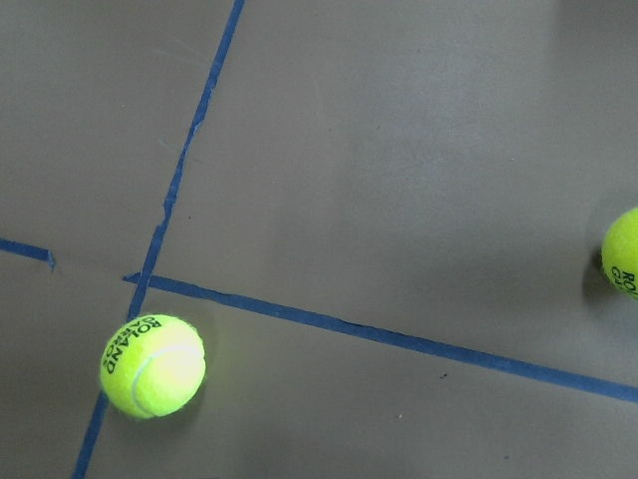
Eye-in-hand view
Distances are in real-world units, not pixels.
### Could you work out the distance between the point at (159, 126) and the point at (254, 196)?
~11.3 centimeters.

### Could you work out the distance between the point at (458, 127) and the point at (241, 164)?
~18.3 centimeters.

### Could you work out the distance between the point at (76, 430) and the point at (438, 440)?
~27.0 centimeters.

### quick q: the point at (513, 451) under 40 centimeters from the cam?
Yes.

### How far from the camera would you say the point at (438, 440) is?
~32.2 centimeters.

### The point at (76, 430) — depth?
~35.0 centimeters.

